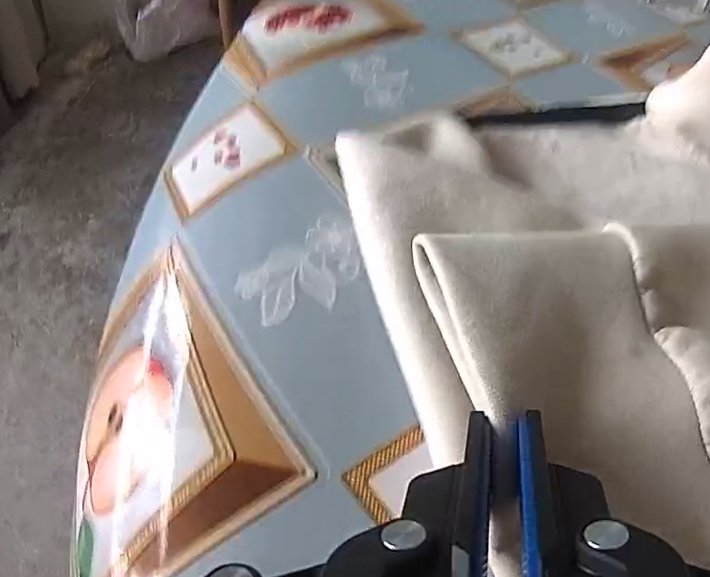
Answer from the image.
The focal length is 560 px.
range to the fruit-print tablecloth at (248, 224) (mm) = 244
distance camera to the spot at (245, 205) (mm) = 252
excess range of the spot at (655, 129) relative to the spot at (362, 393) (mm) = 76
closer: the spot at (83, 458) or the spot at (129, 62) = spot at (83, 458)
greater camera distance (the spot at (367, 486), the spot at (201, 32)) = spot at (201, 32)
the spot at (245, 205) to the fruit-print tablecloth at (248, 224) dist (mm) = 13
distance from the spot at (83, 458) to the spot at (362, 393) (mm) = 135
